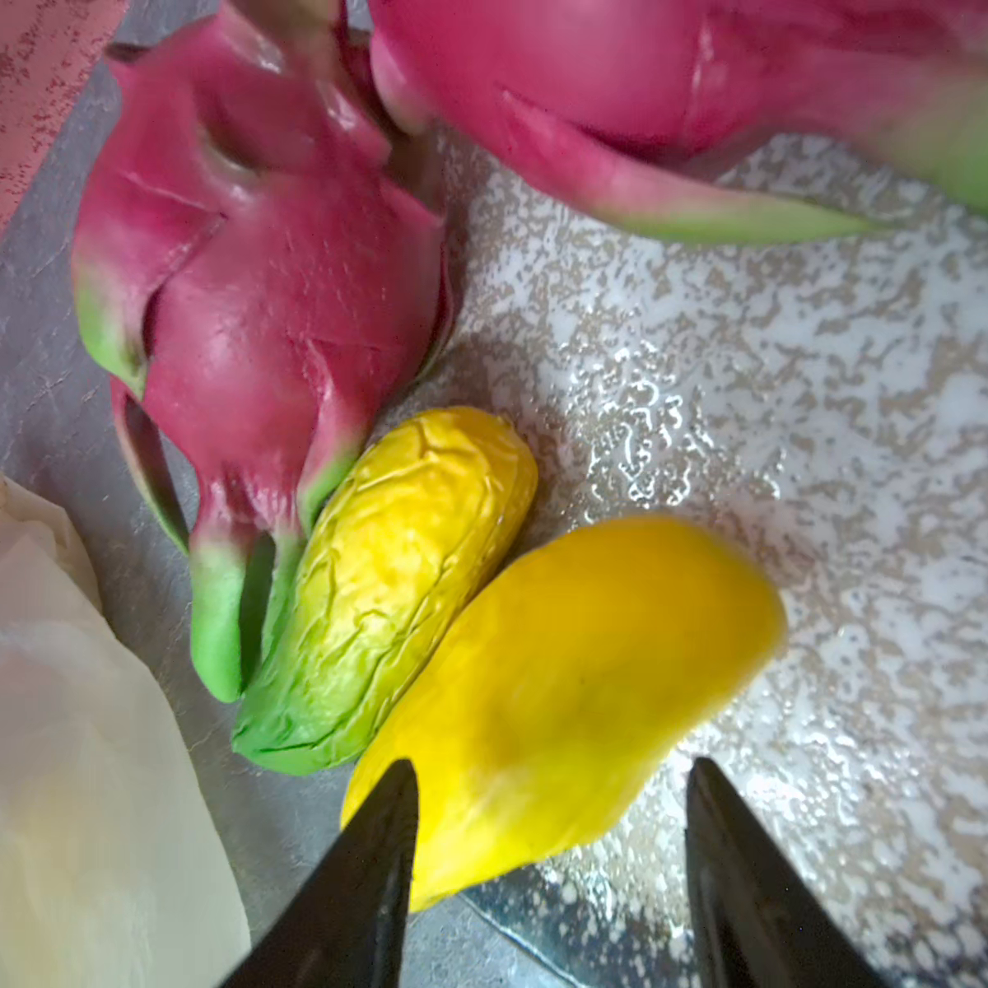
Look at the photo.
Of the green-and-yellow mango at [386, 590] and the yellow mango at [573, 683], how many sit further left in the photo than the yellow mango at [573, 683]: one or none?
one
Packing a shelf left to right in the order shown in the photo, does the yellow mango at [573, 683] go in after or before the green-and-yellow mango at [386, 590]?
after
